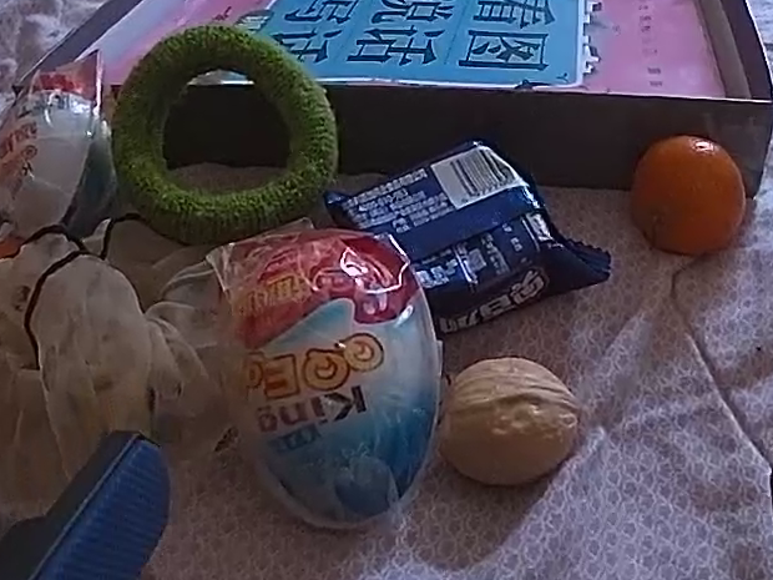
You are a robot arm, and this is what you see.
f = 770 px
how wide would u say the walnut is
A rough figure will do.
~3 centimeters.
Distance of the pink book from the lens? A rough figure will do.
~34 centimeters.
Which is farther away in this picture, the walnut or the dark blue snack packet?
The dark blue snack packet.
